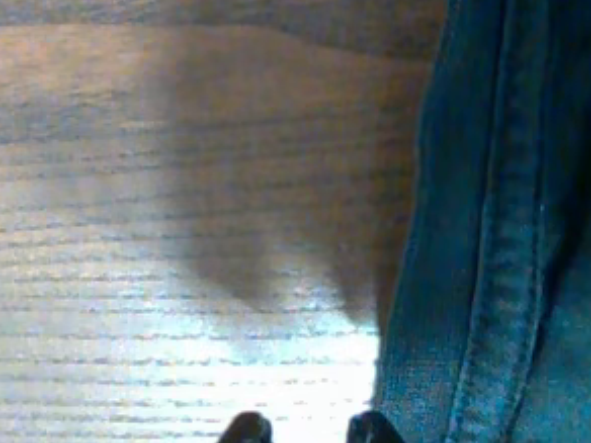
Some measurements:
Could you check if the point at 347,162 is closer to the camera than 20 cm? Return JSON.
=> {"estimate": true}
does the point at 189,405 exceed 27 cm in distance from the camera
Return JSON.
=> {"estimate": false}
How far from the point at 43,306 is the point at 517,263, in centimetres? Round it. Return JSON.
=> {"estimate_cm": 9}
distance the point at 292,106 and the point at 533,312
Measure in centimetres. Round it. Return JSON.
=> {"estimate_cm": 5}
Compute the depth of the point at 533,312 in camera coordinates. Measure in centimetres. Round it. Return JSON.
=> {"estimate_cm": 11}
